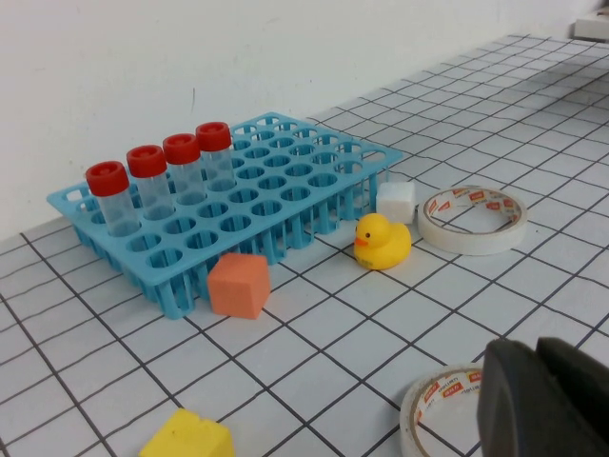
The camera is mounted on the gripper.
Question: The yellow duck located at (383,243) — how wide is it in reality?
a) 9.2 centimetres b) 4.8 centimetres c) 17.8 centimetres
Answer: b

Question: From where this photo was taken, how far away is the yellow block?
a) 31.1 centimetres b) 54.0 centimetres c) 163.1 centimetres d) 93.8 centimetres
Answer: a

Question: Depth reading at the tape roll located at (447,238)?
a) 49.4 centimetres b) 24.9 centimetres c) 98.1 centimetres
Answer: a

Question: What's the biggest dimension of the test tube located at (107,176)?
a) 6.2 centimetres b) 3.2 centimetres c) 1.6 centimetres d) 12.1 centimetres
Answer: a

